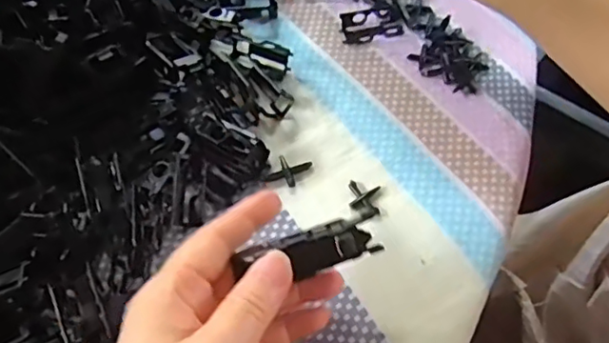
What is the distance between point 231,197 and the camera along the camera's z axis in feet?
1.051

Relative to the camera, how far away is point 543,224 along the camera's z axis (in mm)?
534

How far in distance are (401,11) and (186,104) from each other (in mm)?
153

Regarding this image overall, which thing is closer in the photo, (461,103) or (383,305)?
(383,305)

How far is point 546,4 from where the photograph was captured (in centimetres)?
29.1

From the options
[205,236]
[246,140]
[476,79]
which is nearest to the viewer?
[205,236]

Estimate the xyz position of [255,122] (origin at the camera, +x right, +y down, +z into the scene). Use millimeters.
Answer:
(-29, -29, 344)

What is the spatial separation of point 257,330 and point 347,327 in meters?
0.069

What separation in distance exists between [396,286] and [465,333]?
40mm

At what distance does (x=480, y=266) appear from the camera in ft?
0.960

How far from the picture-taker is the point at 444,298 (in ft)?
0.937

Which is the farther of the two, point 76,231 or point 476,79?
point 476,79

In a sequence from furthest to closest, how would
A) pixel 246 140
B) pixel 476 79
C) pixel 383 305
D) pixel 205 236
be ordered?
pixel 476 79, pixel 246 140, pixel 383 305, pixel 205 236

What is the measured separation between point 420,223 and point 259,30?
16.7 cm

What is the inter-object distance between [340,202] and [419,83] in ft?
0.310

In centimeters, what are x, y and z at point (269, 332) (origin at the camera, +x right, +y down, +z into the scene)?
(-1.5, 7.3, 26.8)

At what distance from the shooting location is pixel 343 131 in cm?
33.7

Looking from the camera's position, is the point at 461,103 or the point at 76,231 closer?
the point at 76,231

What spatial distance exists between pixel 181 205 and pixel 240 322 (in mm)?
107

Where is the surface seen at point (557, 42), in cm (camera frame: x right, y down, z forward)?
(13.8, -7.0, 30.5)

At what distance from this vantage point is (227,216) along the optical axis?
0.259 meters

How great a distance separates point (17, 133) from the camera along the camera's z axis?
316mm

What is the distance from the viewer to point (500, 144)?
325 mm
